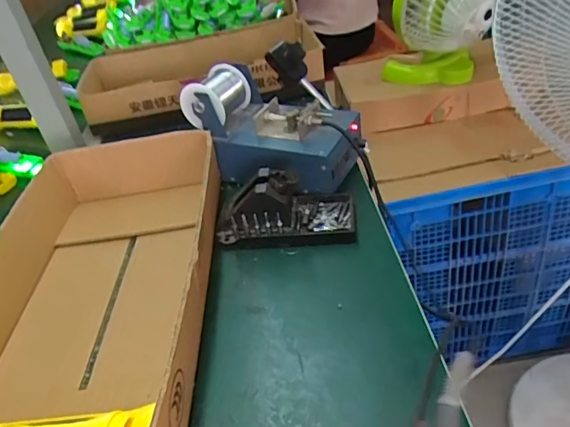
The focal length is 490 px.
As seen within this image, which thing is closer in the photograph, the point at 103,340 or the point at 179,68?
the point at 103,340

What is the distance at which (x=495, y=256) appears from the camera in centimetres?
99.9

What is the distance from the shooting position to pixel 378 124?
1.056 meters

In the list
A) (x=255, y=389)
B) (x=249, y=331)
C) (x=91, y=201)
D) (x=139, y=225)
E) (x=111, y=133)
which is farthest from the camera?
(x=111, y=133)

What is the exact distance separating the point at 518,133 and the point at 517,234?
31.8cm

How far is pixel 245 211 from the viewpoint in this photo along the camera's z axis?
21.06 inches

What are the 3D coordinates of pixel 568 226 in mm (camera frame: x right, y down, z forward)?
(563, 26, 974)

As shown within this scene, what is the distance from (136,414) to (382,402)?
19.4 cm

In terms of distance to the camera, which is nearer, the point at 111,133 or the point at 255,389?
the point at 255,389

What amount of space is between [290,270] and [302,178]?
4.95 inches

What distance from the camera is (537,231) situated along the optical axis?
0.972 meters

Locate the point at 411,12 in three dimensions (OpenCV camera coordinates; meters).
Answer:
(0.261, -0.415, 1.011)

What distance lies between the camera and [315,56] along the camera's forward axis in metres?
0.833

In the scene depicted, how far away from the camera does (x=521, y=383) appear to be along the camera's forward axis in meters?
1.111

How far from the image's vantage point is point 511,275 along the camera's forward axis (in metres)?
1.038

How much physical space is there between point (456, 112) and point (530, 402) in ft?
2.128

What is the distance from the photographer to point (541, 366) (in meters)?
1.128

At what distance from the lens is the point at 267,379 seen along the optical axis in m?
0.421

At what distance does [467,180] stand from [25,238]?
786 mm

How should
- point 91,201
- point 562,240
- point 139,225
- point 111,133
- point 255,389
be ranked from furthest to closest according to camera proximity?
1. point 562,240
2. point 111,133
3. point 91,201
4. point 139,225
5. point 255,389

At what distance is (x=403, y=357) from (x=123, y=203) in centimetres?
40.0

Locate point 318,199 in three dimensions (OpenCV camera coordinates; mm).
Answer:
(41, -17, 597)

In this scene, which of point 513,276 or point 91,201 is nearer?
point 91,201
